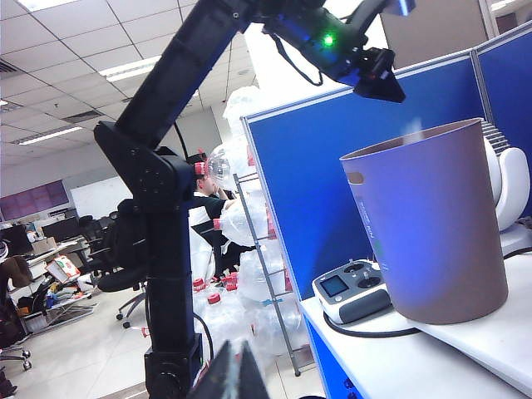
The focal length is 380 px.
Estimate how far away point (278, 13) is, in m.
0.43
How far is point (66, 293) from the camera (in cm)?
391.6
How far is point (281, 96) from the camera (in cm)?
208.6
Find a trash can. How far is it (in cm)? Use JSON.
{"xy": [420, 184], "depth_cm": 48.0}
